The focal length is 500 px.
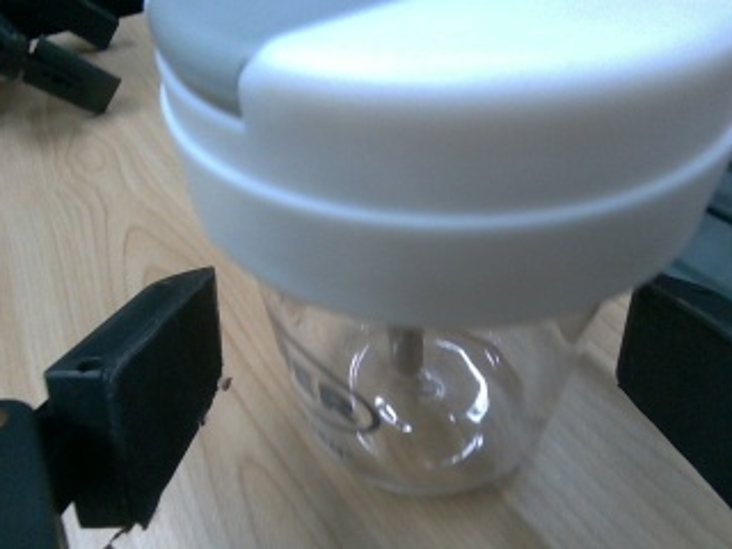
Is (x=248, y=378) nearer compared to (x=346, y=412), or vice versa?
(x=346, y=412)

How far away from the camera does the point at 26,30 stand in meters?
0.30

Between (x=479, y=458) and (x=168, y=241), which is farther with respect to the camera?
(x=168, y=241)

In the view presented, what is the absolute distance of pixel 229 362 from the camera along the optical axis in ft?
0.53

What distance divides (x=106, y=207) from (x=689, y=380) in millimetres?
223

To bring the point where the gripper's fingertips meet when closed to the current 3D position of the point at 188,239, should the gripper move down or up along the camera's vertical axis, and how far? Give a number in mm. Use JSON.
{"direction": "up", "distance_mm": 21}

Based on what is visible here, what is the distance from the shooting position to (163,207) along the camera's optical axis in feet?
0.71

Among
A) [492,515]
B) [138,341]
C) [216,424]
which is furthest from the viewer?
[216,424]

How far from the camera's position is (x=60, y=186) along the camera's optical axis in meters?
0.23

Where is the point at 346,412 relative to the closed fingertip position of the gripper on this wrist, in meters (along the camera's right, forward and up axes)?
(-0.015, 0.023, -0.031)

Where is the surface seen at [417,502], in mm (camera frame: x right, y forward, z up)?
(13, 128, -59)

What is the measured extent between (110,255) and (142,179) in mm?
50

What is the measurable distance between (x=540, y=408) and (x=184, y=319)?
0.341 ft

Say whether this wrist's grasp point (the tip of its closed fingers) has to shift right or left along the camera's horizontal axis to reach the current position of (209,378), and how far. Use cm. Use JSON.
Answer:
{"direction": "left", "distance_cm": 3.7}

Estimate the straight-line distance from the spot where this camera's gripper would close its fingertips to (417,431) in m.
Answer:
0.04

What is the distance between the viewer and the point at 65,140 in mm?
260

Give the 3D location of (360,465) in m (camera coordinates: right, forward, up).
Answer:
(-0.001, 0.130, -0.050)

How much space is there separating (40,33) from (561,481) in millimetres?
380

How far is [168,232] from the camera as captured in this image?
206 mm

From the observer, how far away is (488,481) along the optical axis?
13.0 cm

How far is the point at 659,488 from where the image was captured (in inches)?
5.00

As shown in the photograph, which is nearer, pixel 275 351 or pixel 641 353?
pixel 641 353

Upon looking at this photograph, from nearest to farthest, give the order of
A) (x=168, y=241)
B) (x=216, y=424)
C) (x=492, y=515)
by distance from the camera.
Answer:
1. (x=492, y=515)
2. (x=216, y=424)
3. (x=168, y=241)

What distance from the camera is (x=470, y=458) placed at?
129mm

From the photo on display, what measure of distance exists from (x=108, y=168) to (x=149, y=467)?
21.1 cm

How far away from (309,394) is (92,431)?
0.08 meters

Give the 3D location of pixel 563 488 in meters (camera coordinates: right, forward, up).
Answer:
(0.052, 0.129, -0.056)
